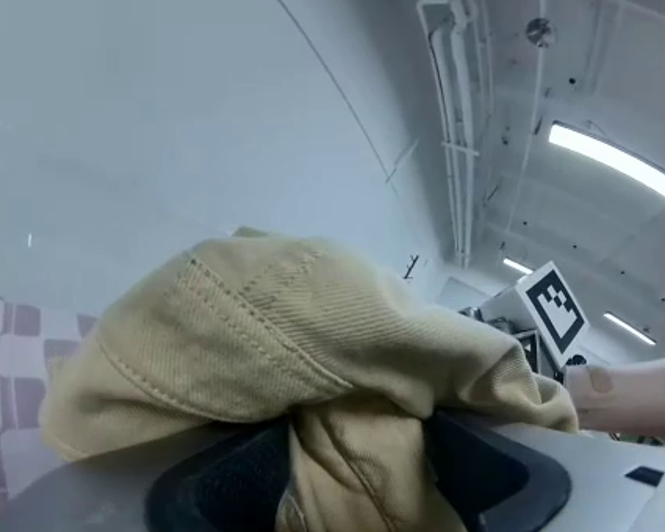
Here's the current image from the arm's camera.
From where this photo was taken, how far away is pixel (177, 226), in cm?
About 112.1 centimetres from the camera.

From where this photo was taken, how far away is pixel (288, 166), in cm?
About 146.6 centimetres from the camera.

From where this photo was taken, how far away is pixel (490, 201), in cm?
About 383.7 centimetres from the camera.

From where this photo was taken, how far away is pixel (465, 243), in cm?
About 392.0 centimetres from the camera.

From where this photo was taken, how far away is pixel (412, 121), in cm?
About 216.7 centimetres from the camera.

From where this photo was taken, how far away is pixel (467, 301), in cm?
About 469.9 centimetres from the camera.

